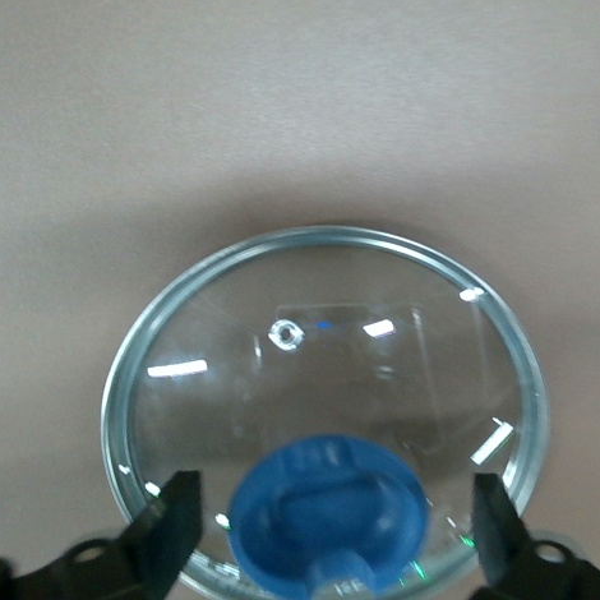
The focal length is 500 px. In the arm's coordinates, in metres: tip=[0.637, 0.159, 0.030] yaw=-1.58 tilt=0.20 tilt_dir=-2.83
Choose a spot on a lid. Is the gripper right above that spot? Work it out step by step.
Lid: at (345, 344)
Going straight down, the gripper lands at: (339, 485)
Error right in the picture ≈ 0.005 m
Error up in the picture ≈ 0.032 m
Picture right, in the arm's axes = (cos(yaw), sin(yaw)) = (cos(-1.58), sin(-1.58)) = (-0.009, -1.000)
Picture up, in the arm's axes = (-sin(yaw), cos(yaw)) = (1.000, -0.009)
Move = error right × picture right + error up × picture up = 0.005 × (-0.009, -1.000) + 0.032 × (1.000, -0.009) = (0.032, -0.005) m
Target = tip + move = (0.637, 0.159) + (0.032, -0.005) = (0.669, 0.154) m
Length of the move = √(0.032² + (-0.005)²) = 0.032 m
Lined up (within 0.02 m)? 0.032 ≥ 0.02, so no
